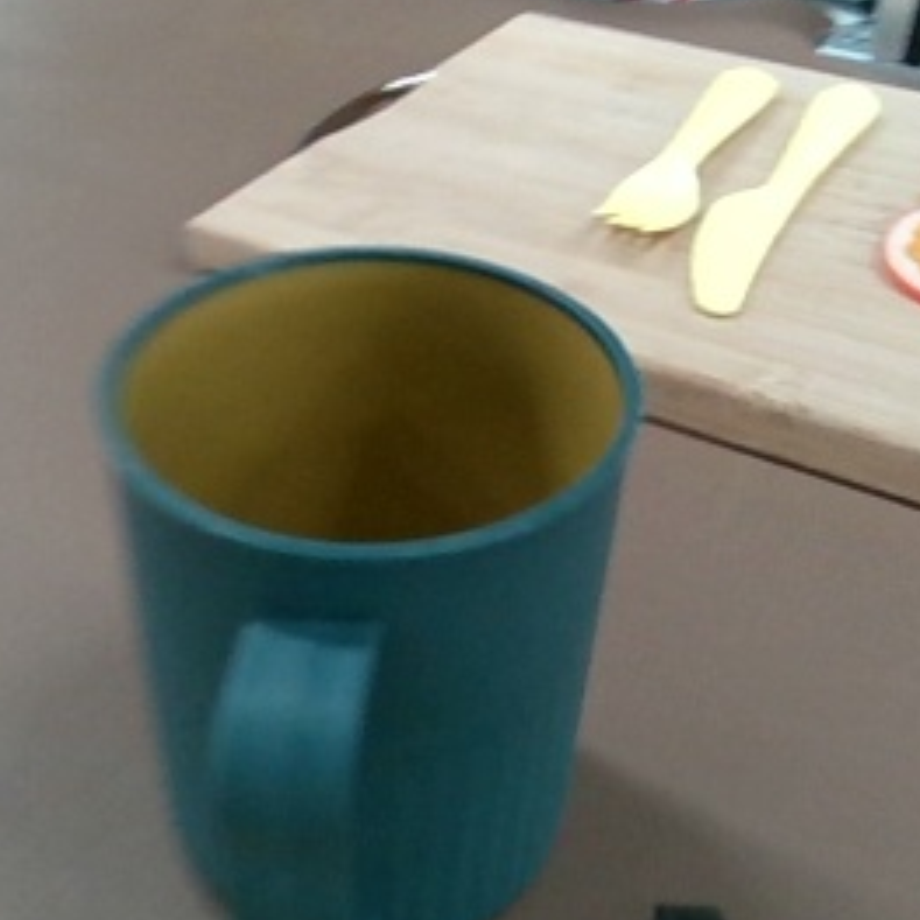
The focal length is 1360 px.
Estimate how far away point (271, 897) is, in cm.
18.4
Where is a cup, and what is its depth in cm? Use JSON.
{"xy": [376, 596], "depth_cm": 18.1}
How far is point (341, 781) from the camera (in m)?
0.170
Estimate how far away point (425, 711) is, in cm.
19.5
